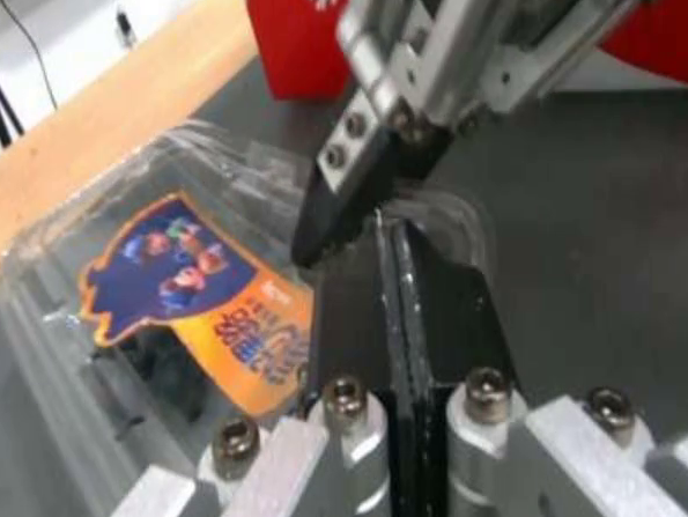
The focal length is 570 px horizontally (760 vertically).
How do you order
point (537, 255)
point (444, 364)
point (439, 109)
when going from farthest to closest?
point (537, 255) → point (439, 109) → point (444, 364)

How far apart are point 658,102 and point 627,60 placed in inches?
0.77

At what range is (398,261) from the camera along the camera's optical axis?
0.446ft

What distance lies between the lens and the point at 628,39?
210 mm

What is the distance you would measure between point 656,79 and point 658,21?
0.057ft

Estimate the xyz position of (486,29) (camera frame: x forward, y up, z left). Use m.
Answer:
(0.114, 0.036, -0.030)

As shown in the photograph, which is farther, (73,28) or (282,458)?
(73,28)

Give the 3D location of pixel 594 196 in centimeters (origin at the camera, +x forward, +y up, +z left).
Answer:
(18.3, 1.5, -8.3)

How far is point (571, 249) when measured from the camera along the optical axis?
17.3cm

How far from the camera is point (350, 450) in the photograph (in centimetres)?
9.3

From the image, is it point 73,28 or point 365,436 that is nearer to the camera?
point 365,436

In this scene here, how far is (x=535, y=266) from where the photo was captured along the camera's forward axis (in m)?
0.174

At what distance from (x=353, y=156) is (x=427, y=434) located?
7.0cm

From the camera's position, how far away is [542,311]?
0.163m

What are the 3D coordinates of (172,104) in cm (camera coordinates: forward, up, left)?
(39.6, 8.2, 12.1)

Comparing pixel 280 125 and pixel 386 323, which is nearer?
pixel 386 323

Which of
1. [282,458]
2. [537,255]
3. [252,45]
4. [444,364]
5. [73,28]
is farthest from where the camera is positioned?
[73,28]

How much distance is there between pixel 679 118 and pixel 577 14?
7.4 centimetres

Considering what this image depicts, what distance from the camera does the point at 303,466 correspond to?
8.1cm

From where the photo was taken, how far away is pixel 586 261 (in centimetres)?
16.8

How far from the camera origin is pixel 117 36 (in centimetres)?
246.7

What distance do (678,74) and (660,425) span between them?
121 mm
